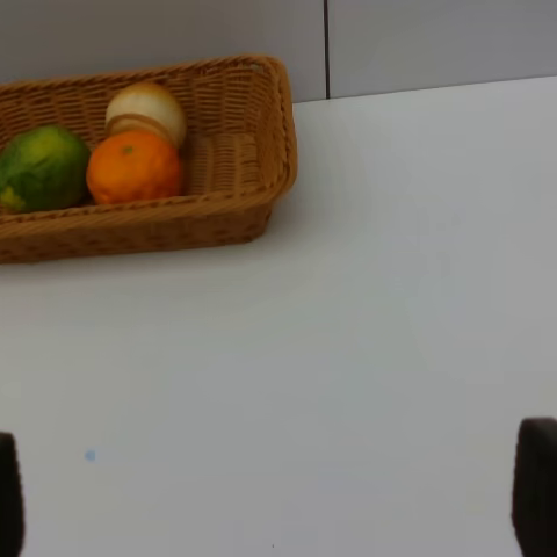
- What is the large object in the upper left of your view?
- It is a brown basket with some produce in it.
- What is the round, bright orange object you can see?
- It looks like an orange or a mandarin.
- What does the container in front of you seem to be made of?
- Woven wicker or rattan.
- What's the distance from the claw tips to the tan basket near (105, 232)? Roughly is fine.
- approx. 42 cm
